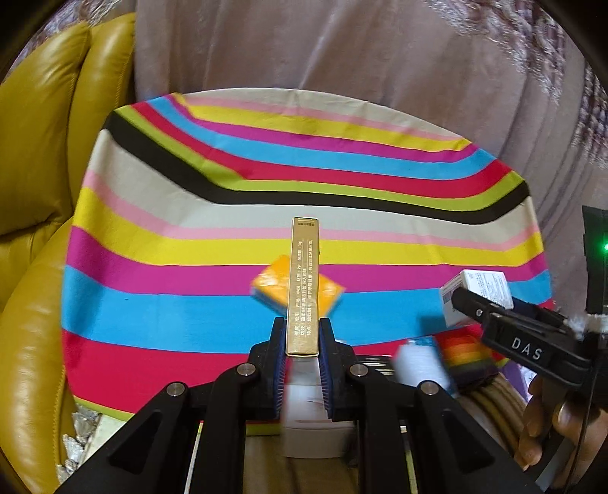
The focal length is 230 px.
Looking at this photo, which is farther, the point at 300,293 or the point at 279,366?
the point at 300,293

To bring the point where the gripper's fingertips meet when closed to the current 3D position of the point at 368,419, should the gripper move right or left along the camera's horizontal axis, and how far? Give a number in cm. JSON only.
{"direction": "right", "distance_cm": 1.9}

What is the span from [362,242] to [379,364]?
0.197 metres

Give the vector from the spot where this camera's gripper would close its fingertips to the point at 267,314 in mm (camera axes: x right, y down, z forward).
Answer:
(-32, 16, 95)

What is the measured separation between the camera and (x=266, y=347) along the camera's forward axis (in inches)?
3.62

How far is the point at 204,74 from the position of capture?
1.258 feet

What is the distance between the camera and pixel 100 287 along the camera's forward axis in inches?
7.54

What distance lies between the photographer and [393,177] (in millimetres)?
496

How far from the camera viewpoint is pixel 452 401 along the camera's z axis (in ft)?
0.168

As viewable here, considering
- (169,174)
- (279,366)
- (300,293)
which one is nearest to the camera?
(279,366)

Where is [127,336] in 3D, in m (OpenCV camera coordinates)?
(-0.172, 0.074, 0.179)

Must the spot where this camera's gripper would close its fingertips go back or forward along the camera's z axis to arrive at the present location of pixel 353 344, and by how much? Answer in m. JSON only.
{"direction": "forward", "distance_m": 0.084}

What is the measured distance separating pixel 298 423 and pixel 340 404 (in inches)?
2.70

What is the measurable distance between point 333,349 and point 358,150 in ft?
1.780

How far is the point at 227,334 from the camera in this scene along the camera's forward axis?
8.09 inches

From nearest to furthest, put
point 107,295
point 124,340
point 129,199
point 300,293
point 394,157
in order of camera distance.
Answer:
point 300,293 < point 124,340 < point 107,295 < point 129,199 < point 394,157

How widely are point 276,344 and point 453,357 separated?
0.186 m

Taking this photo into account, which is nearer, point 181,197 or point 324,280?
point 324,280

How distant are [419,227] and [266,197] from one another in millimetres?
271

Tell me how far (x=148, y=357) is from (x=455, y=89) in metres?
0.854

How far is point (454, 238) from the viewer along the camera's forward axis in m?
0.374

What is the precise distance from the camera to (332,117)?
49.2cm

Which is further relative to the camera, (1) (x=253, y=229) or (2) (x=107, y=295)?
(1) (x=253, y=229)

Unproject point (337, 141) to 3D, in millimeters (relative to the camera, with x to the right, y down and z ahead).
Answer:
(91, -294, 512)

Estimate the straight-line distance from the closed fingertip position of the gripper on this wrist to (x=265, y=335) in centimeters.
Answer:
9.3

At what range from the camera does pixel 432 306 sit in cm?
25.7

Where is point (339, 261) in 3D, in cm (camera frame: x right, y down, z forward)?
(4.8, -0.1, 29.0)
